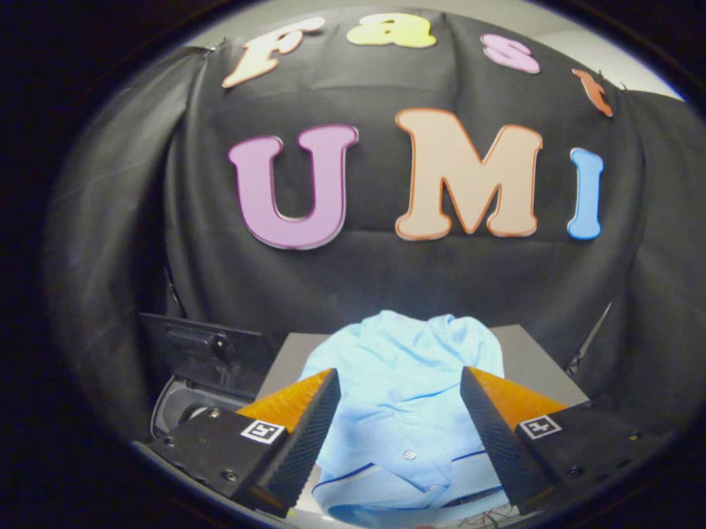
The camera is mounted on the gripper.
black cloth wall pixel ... column 399, row 279
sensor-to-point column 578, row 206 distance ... 41.2 centimetres
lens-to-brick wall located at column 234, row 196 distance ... Brick wall not visible
